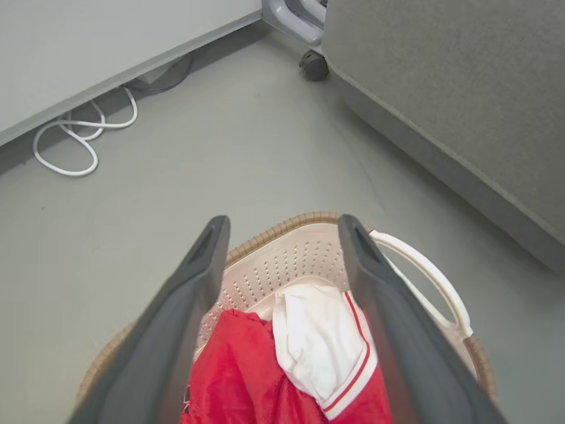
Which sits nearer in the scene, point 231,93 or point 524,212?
point 524,212

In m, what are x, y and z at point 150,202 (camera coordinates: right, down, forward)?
(-0.213, -0.016, 0.474)

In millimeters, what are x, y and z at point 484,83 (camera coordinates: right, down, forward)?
(204, -129, 274)

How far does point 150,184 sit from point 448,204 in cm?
49.6

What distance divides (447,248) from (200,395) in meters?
0.38

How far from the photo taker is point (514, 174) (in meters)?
0.30

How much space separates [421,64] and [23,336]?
0.61 metres

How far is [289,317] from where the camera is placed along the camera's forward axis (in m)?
0.31

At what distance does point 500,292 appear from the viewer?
394mm

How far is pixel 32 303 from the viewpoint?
404 millimetres

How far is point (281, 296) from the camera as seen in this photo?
1.112 feet

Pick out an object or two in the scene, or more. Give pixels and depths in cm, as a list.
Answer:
- basket (293,259): 32.1 cm

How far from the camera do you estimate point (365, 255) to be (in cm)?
7.8

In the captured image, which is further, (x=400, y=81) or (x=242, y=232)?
(x=242, y=232)

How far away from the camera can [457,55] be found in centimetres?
28.0

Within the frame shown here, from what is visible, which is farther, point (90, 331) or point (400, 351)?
point (90, 331)

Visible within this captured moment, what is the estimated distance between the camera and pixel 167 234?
1.473ft

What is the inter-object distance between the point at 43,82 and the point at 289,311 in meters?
0.50
